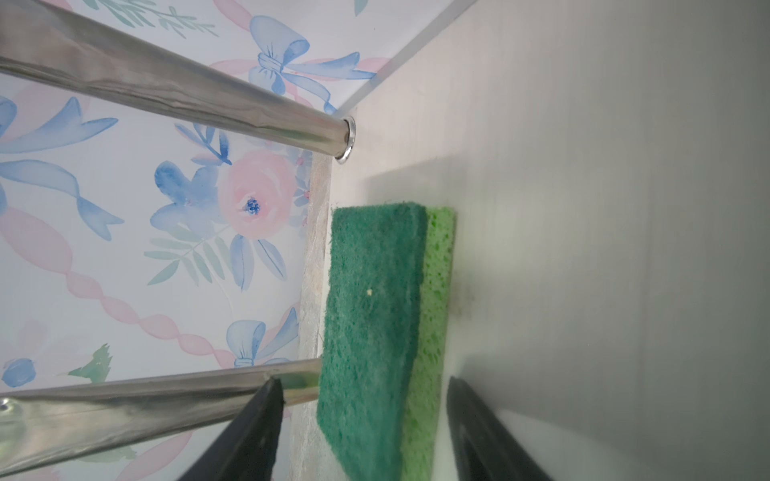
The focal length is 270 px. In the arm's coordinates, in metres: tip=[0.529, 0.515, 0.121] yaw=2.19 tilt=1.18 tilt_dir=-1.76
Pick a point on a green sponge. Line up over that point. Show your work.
Green sponge: at (375, 312)
Spot straight below the gripper: (391, 389)
Error right in the picture ≈ -0.007 m
Error up in the picture ≈ 0.027 m
Picture right, in the arm's axes = (cos(yaw), sin(yaw)) = (cos(2.19), sin(2.19)) = (-0.580, 0.814)
Picture up, in the arm's axes = (-sin(yaw), cos(yaw)) = (-0.814, -0.580)
Move = error right × picture right + error up × picture up = -0.007 × (-0.580, 0.814) + 0.027 × (-0.814, -0.580) = (-0.018, -0.021) m
Target = tip + move = (0.529, 0.515) + (-0.018, -0.021) = (0.511, 0.494) m
Length of the move = √((-0.018)² + (-0.021)²) = 0.028 m
Lined up before the move (within 0.02 m)? 0.028 ≥ 0.02, so no
